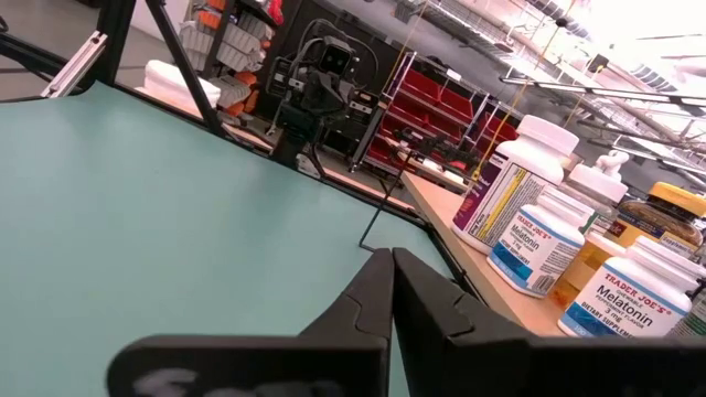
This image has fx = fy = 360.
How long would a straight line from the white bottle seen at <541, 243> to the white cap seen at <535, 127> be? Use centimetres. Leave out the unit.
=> 10.7
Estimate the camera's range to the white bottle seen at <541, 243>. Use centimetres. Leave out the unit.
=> 27.1
